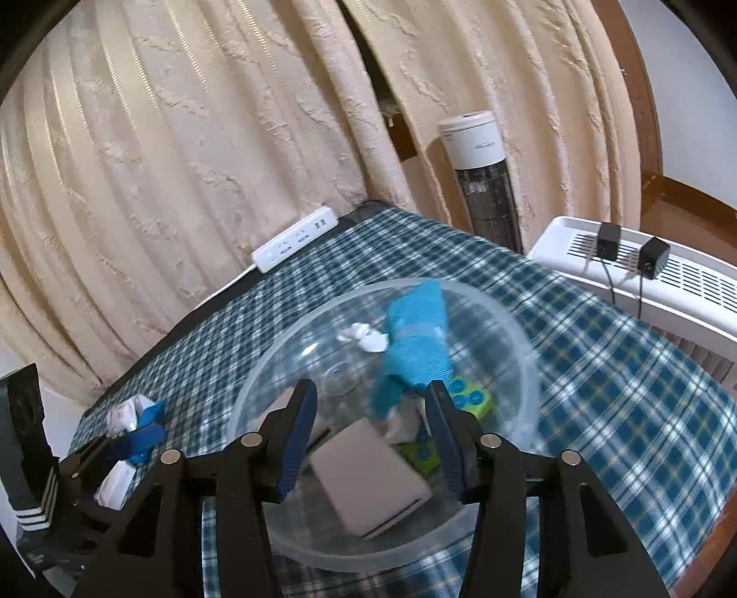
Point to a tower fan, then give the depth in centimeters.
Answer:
[484,180], 49.4 centimeters

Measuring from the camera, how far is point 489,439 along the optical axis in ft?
0.24

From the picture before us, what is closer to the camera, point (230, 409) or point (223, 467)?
point (223, 467)

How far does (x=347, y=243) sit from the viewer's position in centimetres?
46.2

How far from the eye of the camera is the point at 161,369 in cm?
44.4

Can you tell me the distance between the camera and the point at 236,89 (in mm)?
365

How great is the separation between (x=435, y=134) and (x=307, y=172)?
0.28 meters

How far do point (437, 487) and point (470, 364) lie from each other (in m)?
0.09

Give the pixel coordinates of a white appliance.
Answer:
[614, 273]

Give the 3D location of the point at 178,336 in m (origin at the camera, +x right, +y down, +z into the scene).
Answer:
(-0.417, 0.055, 0.519)

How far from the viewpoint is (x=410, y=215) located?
1.448 feet

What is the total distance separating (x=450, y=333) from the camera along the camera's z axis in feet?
0.73

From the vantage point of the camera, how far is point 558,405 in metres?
0.14

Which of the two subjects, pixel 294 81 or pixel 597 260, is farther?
pixel 294 81

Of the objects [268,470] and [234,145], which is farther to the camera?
[234,145]

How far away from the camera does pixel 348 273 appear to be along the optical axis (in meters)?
0.38

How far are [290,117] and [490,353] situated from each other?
1.702 feet

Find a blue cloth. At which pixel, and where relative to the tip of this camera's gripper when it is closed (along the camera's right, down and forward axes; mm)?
(414, 349), offset (26, -14, 36)

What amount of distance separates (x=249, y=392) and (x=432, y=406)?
0.18 meters

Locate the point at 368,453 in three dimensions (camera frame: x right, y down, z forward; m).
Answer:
(0.000, 0.078, 0.143)
